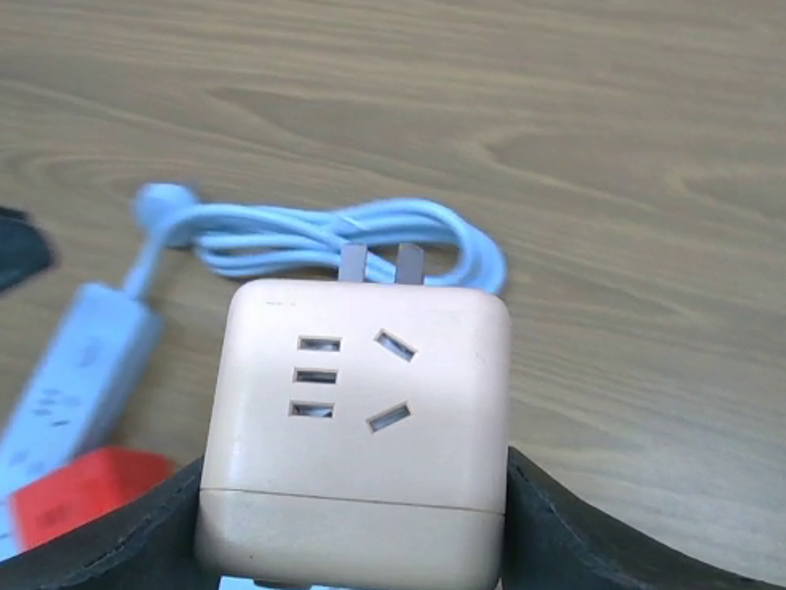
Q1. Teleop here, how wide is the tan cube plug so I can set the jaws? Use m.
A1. 0.06

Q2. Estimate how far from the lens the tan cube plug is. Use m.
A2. 0.12

